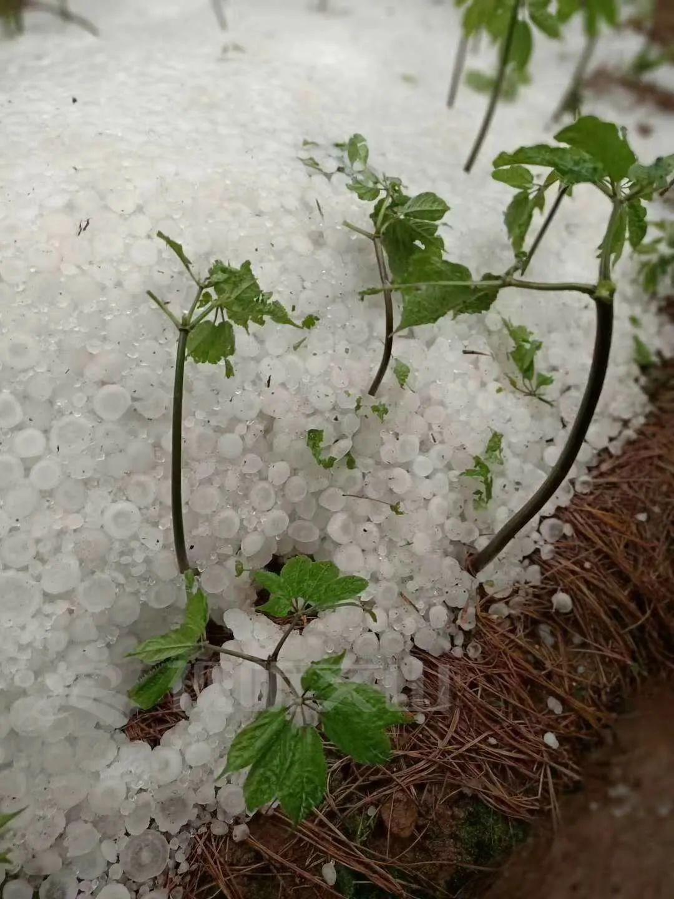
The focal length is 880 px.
A grasp on the bent stem at (580, 419) requires a jaw opening of about 7 millimeters.
The true length of the bent stem at (580, 419), not its pixel size, is 202 millimeters.
